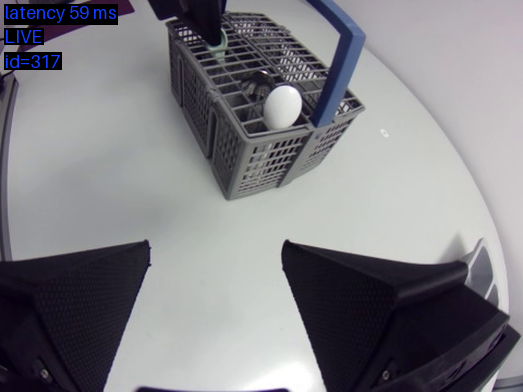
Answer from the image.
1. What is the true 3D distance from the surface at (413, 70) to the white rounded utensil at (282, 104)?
Looks like 597 millimeters.
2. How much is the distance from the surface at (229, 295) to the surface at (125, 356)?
roughly 130 millimeters
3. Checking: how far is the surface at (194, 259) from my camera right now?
I'd say 247 millimeters.
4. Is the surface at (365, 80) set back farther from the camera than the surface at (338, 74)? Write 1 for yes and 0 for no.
1
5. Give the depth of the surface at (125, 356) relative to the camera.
183 millimeters or so.
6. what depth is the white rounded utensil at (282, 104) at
It's about 173 millimeters away.
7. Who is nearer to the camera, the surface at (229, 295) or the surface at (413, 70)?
The surface at (229, 295), it seems.
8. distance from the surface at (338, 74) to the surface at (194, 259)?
218 millimeters
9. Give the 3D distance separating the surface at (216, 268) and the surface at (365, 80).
Close to 510 millimeters.
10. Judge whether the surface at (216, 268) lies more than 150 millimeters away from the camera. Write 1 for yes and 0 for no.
1
